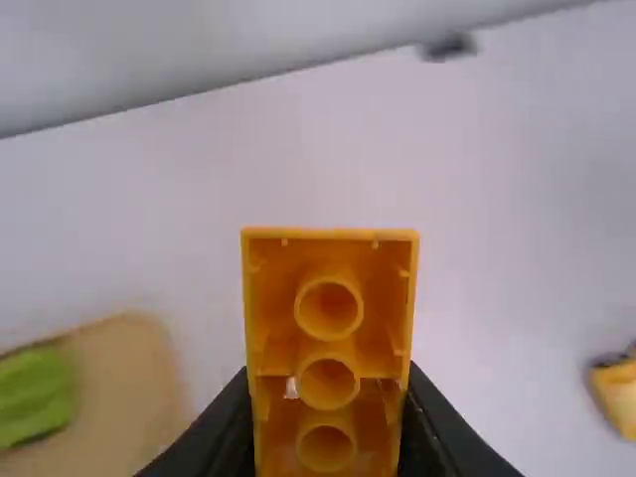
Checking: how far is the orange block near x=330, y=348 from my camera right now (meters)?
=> 0.076 m
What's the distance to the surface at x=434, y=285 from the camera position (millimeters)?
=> 342 mm
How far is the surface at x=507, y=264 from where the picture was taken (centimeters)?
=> 35.3 cm
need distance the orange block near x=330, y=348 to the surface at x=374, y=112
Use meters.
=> 0.358 m
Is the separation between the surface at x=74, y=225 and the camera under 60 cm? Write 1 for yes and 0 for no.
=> 1
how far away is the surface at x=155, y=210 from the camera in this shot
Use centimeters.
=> 34.6 cm
